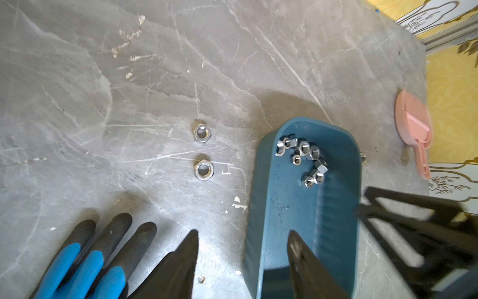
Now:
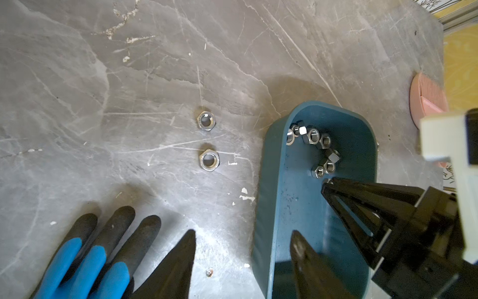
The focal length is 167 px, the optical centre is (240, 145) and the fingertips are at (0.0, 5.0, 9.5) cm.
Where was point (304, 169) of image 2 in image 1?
[295, 179]
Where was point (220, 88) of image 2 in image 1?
[215, 103]
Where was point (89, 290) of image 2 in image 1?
[85, 295]
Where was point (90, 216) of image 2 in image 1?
[89, 223]
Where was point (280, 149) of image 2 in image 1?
[270, 160]
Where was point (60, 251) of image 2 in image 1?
[59, 256]
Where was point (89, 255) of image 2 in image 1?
[87, 259]
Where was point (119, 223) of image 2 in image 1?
[117, 229]
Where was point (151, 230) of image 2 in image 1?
[148, 236]
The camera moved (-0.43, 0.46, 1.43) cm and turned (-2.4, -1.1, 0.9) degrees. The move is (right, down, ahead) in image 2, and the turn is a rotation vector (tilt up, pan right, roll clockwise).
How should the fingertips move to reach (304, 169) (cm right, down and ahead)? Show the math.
Match in image 1: (295, 179)
Lens distortion: small
Without the rotation = (295, 179) rotated by (2.4, 1.1, -0.9) degrees = (299, 171)
Shift in x = 299 - 304 = -5 px, too small to triangulate
Depth ~ 26.8 cm
Right of the camera ~ 10.4 cm
Down from the camera ~ 3.7 cm
Offset = (right, down, depth) - fingertips = (10.4, 3.7, 26.8) - (0.0, 5.0, 9.5) = (10.4, -1.3, 17.3) cm
If I closed now, would that point be between the fingertips? no
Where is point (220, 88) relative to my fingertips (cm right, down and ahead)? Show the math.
Match in image 1: (215, 103)
Lens distortion: small
Without the rotation = (215, 103) rotated by (2.4, 1.1, -0.9) degrees = (217, 96)
Shift in y = 96 - 88 = 8 px, too small to triangulate
Depth ~ 22.0 cm
Right of the camera ~ -2.6 cm
Down from the camera ~ -7.0 cm
Offset = (right, down, depth) - fingertips = (-2.6, -7.0, 22.0) - (0.0, 5.0, 9.5) = (-2.6, -12.0, 12.5) cm
If I closed now, would that point be between the fingertips? no
